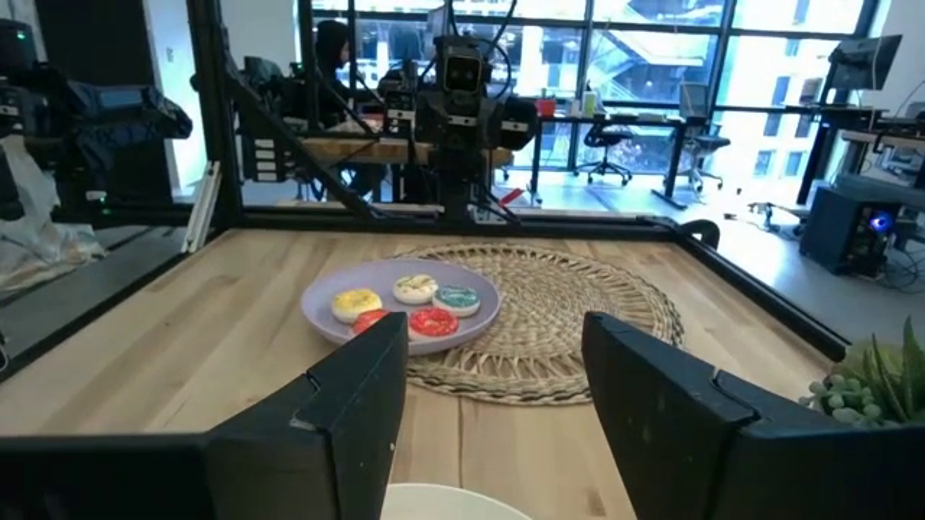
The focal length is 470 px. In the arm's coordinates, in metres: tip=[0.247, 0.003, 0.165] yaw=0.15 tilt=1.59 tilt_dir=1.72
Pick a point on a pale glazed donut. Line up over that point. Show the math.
Pale glazed donut: at (415, 288)
Where the gripper would land: below the image
Offset right in the image ~ -0.059 m
Offset up in the image ~ 0.368 m
Image right, in the arm's axes = (cos(yaw), sin(yaw)) = (cos(0.15), sin(0.15)) = (0.989, 0.149)
Image up, in the arm's axes = (-sin(yaw), cos(yaw)) = (-0.149, 0.989)
Move = offset right * image right + offset up * image up = -0.059 * (0.989, 0.149) + 0.368 * (-0.149, 0.989) = (-0.113, 0.355) m
New position = tip + move = (0.247, 0.003) + (-0.113, 0.355) = (0.134, 0.358) m
Length of the move = sqrt((-0.113)**2 + 0.355**2) = 0.373 m
Lined up before moving (within 0.02 m)? 0.373 >= 0.02, so no
